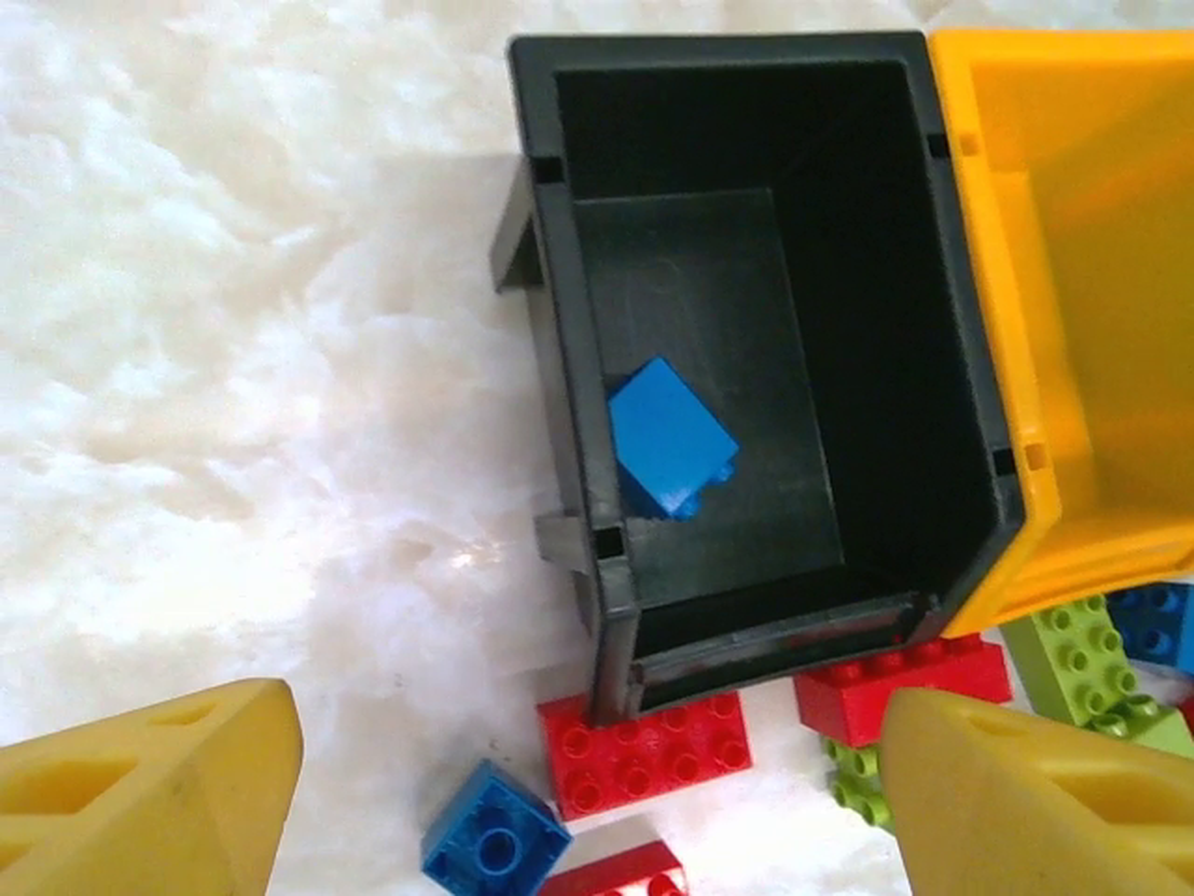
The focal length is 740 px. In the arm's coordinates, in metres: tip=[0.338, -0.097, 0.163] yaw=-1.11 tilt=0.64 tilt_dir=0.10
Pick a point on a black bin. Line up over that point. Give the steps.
Black bin: pixel (719, 51)
Spot straight below the gripper: (471, 623)
Error right in the picture: about 0.051 m
Error up in the picture: about 0.152 m
Picture right, in the arm's axes = (cos(yaw), sin(yaw)) = (cos(-1.11), sin(-1.11)) = (0.445, -0.896)
Picture up, in the arm's axes = (-sin(yaw), cos(yaw)) = (0.896, 0.445)
Move = error right * picture right + error up * picture up = 0.051 * (0.445, -0.896) + 0.152 * (0.896, 0.445) = (0.159, 0.022) m
New position = tip + move = (0.338, -0.097) + (0.159, 0.022) = (0.497, -0.075) m
Length of the move = sqrt(0.159^2 + 0.022^2) = 0.161 m
Lined up before the move (within 0.02 m)? 0.161 >= 0.02, so no
